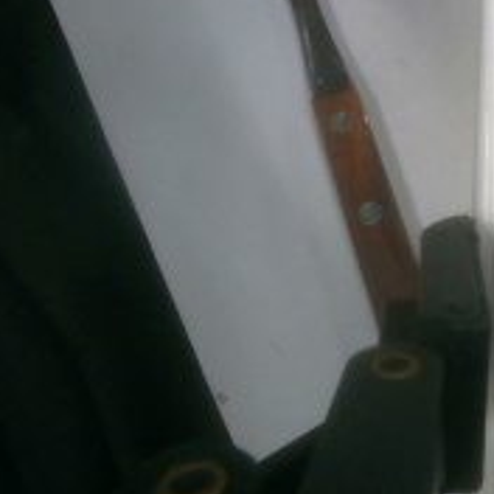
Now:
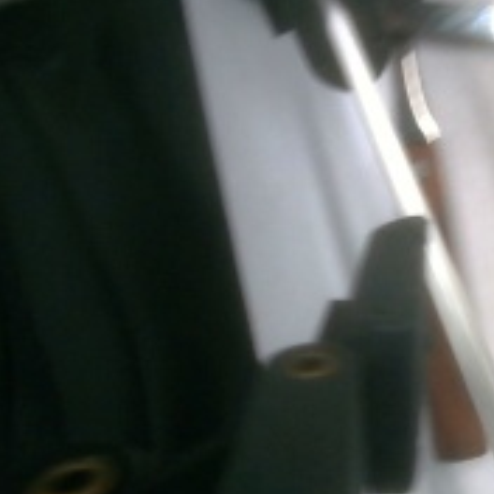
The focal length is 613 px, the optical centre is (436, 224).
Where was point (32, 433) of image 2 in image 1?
out of view
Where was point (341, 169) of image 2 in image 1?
[254, 136]
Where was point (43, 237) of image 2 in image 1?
out of view
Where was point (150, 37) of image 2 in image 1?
[29, 23]
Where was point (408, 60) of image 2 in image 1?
out of view
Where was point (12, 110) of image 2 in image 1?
out of view
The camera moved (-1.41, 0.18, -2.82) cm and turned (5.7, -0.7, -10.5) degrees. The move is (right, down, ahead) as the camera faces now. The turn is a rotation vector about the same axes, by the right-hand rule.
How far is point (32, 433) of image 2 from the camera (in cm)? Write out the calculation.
Match in image 1: out of view, so can't triangulate
Estimated depth ≈ 21.9 cm
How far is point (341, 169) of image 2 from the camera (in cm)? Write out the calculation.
Match in image 1: (254, 136)
Lens distortion: small
With the camera's turn undone = (254, 136) rotated by (-5.7, 0.7, 10.5) degrees = (277, 167)
Shift in x = 277 - 341 = -64 px
Pixels from centre = 277 - 436 = -159 px
Depth = (focal length · move right - pixels from centre · move ahead) / shift = (613 · (-1.41) - (-159) · (-2.82)) / (-64) = (-864.33 - 448.38) / (-64) = -1312.71 / (-64) = 20.5 cm
